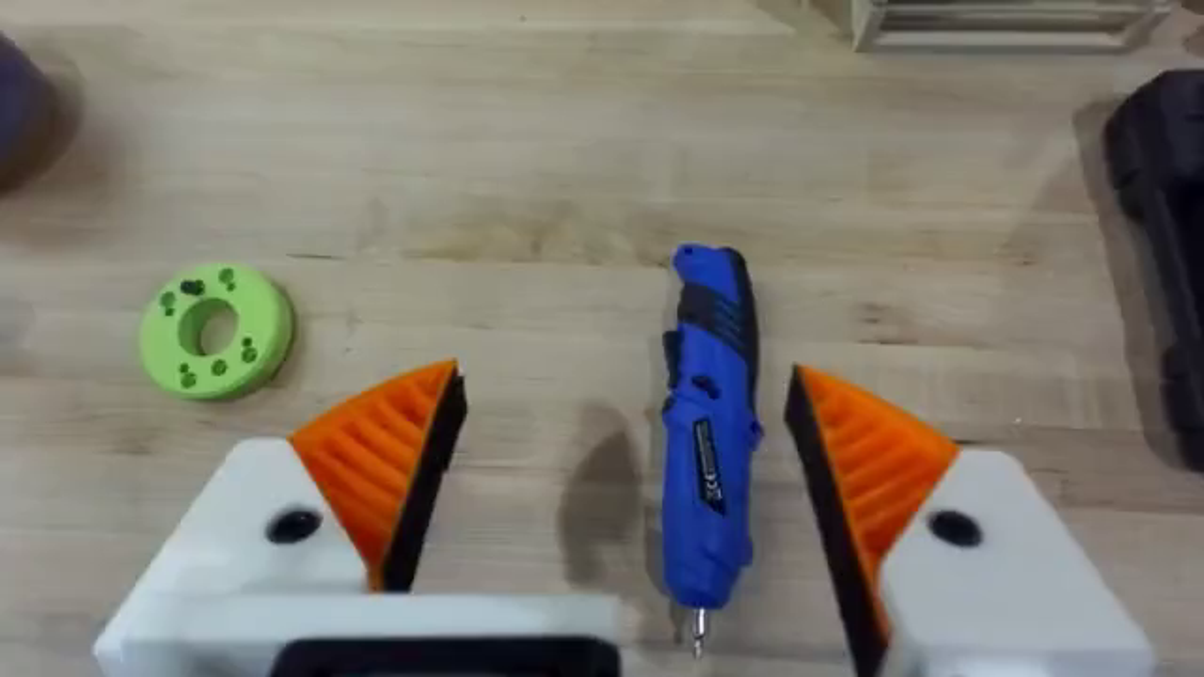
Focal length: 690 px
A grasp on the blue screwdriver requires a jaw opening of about 1.8 inches.
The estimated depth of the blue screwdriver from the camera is 15.3 inches.
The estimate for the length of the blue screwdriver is 7.9 inches.
